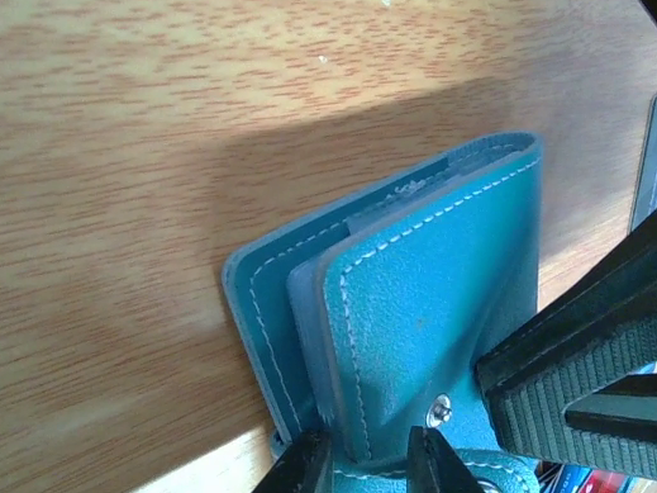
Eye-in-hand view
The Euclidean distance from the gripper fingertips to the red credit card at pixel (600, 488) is 20.2 centimetres.
